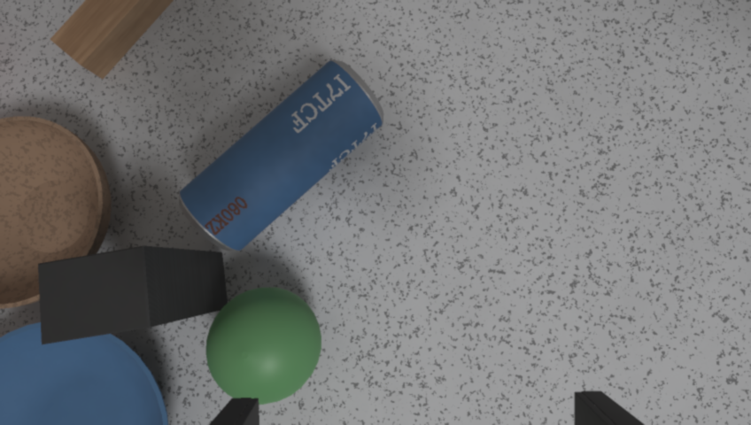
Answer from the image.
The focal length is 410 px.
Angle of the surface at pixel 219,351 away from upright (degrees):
61°
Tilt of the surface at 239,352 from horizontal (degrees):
8°
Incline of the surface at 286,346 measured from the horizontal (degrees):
37°
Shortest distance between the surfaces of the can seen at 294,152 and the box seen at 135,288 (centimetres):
1.1 centimeters
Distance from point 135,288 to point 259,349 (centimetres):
6.7 centimeters
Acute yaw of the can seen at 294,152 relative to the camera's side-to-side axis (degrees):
42°
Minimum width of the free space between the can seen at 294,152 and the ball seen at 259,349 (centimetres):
2.7 centimeters
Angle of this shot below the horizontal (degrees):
82°
